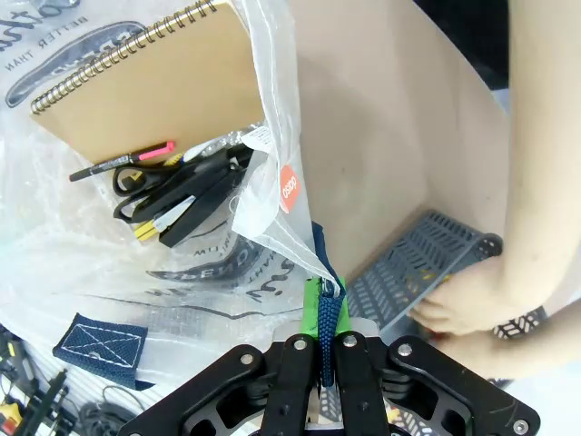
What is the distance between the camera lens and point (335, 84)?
1.116ft

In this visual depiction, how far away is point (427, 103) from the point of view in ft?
1.149

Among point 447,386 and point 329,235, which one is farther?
point 329,235

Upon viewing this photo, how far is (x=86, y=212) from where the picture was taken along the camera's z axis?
1.185ft

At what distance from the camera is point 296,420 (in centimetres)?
7.2

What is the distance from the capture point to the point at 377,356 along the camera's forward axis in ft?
0.332

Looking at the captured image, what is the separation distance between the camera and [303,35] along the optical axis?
32.1cm

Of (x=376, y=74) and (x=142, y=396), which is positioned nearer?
(x=376, y=74)

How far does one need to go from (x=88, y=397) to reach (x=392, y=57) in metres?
0.788

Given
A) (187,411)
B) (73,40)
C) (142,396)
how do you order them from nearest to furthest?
(187,411) < (73,40) < (142,396)

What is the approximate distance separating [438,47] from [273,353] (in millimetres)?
386

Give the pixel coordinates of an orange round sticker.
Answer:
(290, 189)

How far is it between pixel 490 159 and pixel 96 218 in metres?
0.514

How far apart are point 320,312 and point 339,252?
283mm

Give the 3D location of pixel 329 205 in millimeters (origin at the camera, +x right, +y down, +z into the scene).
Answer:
(44, -21, 381)

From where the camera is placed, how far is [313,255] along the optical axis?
0.448 feet

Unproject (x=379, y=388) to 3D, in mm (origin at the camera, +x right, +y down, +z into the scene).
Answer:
(24, 45, 81)

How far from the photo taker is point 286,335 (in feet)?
0.377
